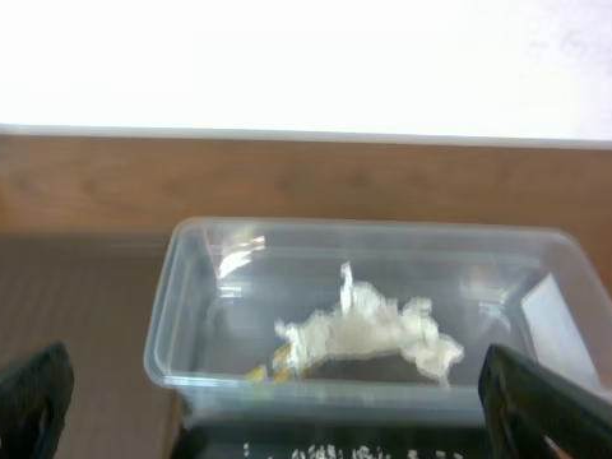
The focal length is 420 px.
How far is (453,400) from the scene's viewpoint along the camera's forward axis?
27.3 cm

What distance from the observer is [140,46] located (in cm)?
46.5

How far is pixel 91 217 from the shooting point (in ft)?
1.50

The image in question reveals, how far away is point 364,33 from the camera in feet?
1.51

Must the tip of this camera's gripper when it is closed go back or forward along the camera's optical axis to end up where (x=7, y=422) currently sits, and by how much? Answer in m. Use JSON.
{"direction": "back", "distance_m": 0.030}

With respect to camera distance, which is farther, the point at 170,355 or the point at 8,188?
the point at 8,188

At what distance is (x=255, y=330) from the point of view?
14.78 inches

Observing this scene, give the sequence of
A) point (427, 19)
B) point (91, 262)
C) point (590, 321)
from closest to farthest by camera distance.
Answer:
1. point (590, 321)
2. point (91, 262)
3. point (427, 19)

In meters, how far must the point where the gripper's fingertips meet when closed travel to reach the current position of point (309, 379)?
0.27

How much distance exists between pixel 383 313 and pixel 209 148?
323 mm

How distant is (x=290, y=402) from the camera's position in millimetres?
279

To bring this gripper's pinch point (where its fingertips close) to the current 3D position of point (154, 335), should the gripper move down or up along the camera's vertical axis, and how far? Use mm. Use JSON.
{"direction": "down", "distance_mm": 36}

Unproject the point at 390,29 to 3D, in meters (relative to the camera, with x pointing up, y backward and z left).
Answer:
(0.218, -0.459, -0.092)

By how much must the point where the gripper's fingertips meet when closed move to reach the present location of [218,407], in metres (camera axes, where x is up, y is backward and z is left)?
(-0.106, -0.228, 0.061)

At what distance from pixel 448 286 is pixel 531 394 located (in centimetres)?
33.3

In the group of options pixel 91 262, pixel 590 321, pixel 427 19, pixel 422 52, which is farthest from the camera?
pixel 422 52

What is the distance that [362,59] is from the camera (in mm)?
484

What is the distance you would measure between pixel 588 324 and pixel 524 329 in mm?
78

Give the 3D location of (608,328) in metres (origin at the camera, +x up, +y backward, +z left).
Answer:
(-0.067, -0.297, -0.204)

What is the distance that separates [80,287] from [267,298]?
18.9 cm

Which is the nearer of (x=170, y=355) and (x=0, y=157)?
(x=170, y=355)

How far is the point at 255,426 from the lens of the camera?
327mm

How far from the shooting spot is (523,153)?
1.845 feet

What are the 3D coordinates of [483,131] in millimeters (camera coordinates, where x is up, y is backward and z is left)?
(129, -566, -233)

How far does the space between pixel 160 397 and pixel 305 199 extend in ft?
0.86

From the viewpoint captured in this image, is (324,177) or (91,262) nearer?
(91,262)

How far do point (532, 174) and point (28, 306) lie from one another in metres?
0.59
